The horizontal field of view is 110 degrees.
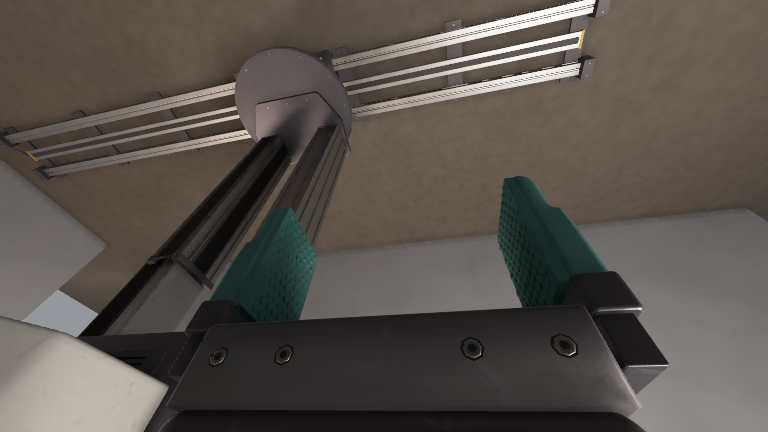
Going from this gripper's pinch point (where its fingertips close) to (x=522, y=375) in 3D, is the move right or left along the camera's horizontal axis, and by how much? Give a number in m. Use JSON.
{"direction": "right", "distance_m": 0.020}

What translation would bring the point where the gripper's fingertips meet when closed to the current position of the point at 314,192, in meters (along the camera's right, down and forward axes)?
(-0.196, -0.068, 0.602)

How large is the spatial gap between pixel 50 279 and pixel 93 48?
1464 mm

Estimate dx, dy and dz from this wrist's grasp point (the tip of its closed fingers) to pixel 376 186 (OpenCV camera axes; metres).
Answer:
(-0.048, -0.168, 1.372)

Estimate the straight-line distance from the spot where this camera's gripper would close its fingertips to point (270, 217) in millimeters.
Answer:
59

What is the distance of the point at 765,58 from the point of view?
1028 millimetres

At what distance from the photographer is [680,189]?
1.414 metres

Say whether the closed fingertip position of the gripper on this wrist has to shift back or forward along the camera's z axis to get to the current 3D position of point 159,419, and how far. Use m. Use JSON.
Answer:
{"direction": "forward", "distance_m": 0.168}

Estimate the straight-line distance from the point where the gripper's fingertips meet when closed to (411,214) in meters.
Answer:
1.498

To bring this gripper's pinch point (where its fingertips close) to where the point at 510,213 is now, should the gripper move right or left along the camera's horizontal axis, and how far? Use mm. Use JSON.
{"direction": "right", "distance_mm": 44}

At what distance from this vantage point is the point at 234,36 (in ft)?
3.519

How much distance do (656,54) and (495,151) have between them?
65.3 centimetres

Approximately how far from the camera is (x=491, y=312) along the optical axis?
62 millimetres

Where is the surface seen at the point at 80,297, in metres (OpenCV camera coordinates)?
(-2.779, 0.746, 2.467)

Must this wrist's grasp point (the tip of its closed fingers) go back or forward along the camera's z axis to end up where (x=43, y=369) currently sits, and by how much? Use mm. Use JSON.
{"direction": "forward", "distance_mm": 95}

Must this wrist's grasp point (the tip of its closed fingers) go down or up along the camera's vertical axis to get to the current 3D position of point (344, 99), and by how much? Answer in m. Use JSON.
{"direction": "up", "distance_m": 0.426}

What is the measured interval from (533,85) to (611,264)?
3.236 feet

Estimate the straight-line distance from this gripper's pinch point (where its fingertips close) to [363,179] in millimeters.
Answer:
1367

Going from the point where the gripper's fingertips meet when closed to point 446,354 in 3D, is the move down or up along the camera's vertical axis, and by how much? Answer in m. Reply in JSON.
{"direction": "down", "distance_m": 0.025}

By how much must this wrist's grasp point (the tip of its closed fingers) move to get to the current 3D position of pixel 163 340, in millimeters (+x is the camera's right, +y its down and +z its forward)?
(-316, 171, 248)
